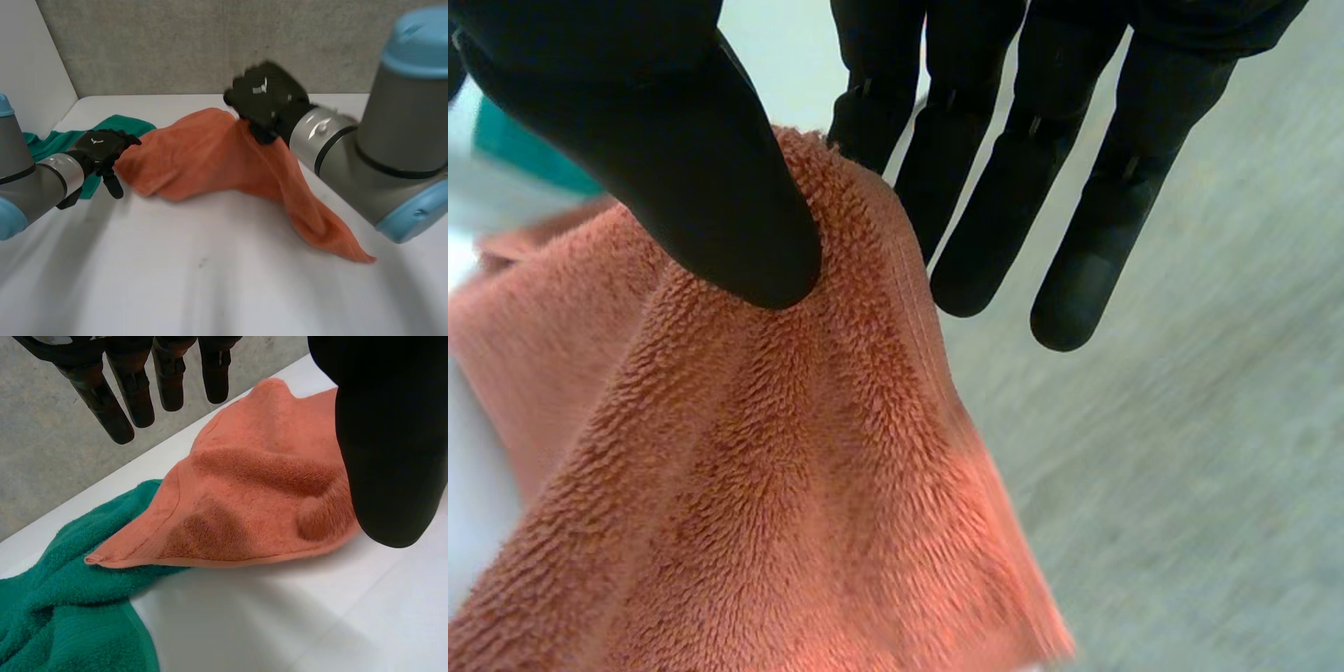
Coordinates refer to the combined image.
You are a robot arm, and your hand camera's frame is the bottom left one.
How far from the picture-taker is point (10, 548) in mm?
487

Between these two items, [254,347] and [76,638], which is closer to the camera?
[76,638]

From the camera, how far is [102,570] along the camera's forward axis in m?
0.247

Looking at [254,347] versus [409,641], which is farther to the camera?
[254,347]

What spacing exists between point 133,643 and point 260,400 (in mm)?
371

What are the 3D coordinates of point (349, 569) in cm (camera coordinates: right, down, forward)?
(9.1, 4.6, 20.0)

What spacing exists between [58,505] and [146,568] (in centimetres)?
41.5

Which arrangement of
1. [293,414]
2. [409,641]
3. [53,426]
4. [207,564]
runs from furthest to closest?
[53,426] → [293,414] → [207,564] → [409,641]

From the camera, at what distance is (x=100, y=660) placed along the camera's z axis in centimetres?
18.8

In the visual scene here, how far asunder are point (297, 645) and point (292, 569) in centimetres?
5.8

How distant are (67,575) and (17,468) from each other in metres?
0.378

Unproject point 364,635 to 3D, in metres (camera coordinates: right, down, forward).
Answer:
(0.084, 0.078, 0.164)

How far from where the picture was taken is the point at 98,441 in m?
0.555

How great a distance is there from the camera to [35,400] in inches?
18.95

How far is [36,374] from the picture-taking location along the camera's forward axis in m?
0.468

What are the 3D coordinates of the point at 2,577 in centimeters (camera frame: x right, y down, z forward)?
(-33.3, 10.6, 40.9)

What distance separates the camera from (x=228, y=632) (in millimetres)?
191

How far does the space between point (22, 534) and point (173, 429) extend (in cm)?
36.6

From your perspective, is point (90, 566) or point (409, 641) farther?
point (90, 566)

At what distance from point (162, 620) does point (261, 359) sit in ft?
2.149

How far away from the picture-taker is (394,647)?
0.154 m

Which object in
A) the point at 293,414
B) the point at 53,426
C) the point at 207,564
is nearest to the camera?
the point at 207,564

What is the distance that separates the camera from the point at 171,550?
0.800ft
